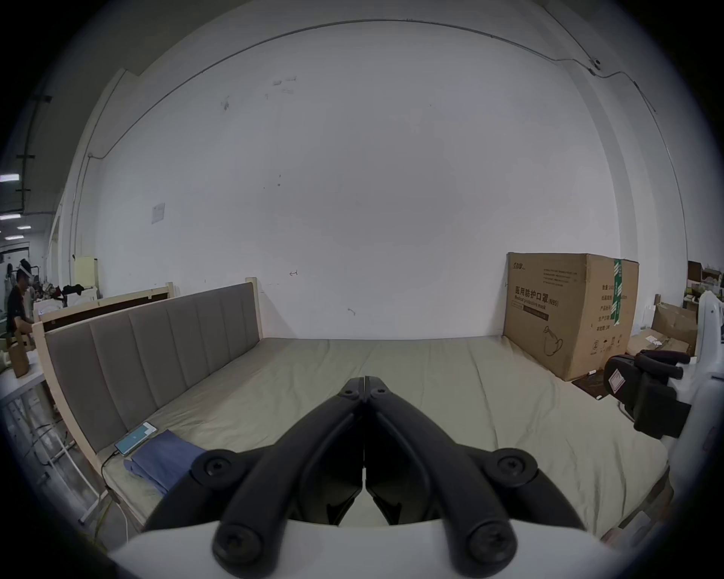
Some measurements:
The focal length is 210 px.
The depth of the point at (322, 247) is 114.7 centimetres.
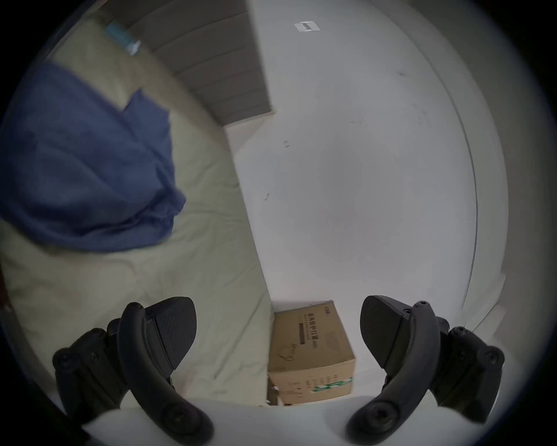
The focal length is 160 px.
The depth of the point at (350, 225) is 109.8 centimetres.
